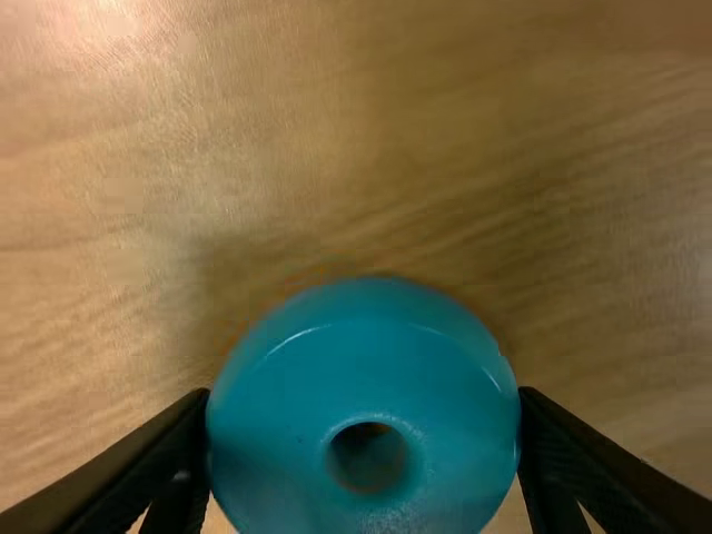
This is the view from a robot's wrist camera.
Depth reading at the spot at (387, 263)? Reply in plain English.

Roughly 3.7 in from the viewpoint.

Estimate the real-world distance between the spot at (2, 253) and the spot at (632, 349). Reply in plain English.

Just about 5.6 in.

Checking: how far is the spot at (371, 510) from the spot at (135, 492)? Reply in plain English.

Close to 1.7 in.

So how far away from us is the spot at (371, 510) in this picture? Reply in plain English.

About 3.2 in from the camera.

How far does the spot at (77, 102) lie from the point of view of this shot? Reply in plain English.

The camera is 3.2 in from the spot at (77, 102).

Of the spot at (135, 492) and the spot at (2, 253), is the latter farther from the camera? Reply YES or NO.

YES

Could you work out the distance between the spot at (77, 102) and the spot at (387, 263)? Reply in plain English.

Best guess: 2.7 in.

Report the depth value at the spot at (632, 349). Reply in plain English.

It's roughly 4.1 in from the lens.

